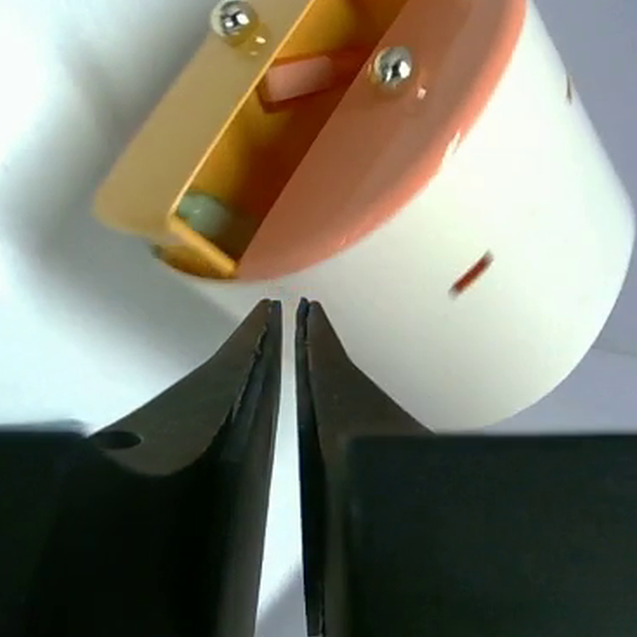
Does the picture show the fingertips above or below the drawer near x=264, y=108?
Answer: Below
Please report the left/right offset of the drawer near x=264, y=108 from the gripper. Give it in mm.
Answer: Left by 26mm
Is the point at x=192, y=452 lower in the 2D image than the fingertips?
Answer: Yes
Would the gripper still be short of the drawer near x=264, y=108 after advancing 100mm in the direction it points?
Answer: Yes
